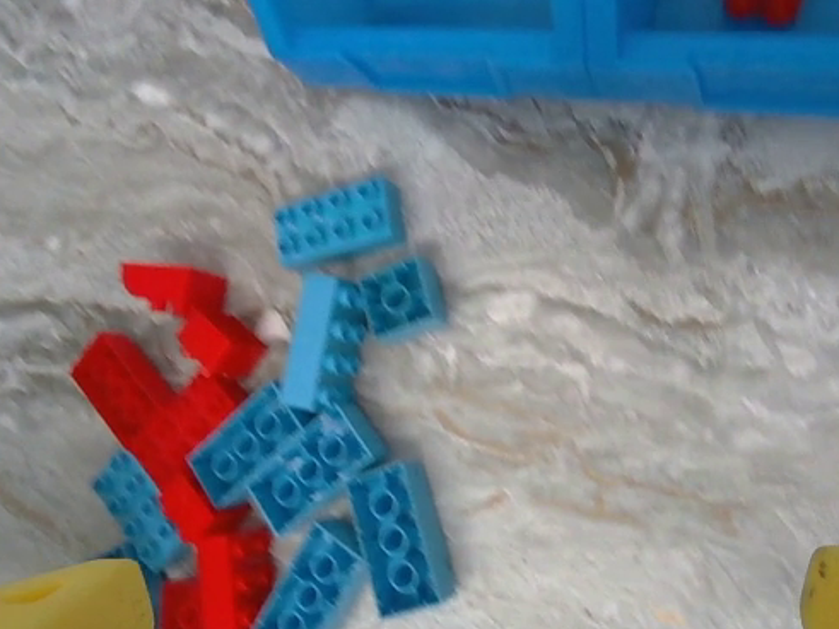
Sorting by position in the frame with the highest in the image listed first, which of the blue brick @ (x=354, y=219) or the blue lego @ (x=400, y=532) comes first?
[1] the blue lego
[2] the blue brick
2

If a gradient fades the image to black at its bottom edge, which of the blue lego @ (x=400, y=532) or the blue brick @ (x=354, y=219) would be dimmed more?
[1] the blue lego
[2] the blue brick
1

